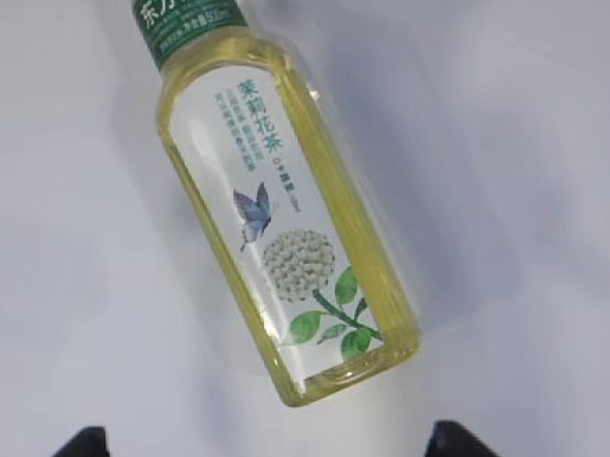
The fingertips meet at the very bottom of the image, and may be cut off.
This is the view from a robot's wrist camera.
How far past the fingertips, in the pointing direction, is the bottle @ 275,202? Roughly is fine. about 14 cm
